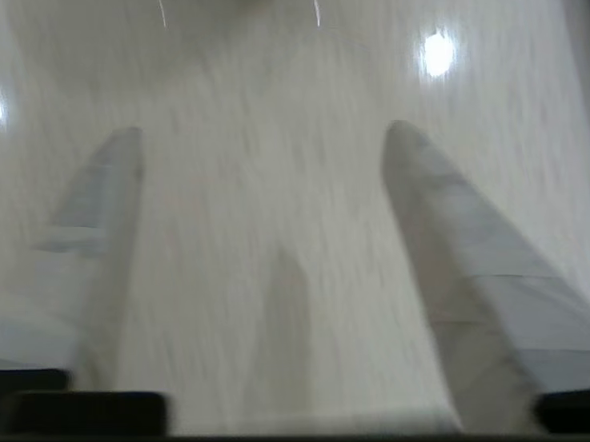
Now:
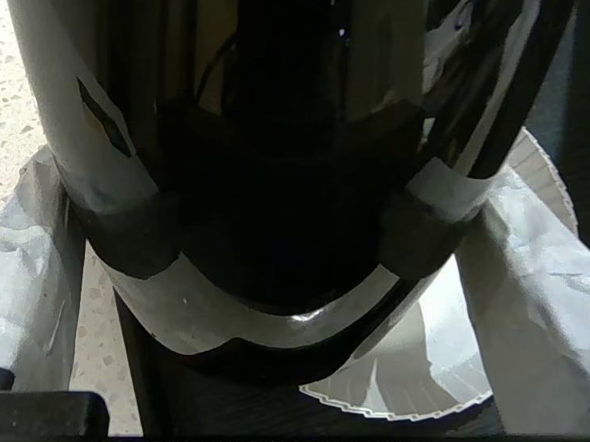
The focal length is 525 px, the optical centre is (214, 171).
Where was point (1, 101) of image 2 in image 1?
out of view
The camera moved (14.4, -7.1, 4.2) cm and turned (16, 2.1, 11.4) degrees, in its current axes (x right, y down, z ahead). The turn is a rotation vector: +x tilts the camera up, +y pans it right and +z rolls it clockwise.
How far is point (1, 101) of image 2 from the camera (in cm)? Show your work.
Same point in image 1: out of view, so can't triangulate
Estimated depth ≈ 20.9 cm
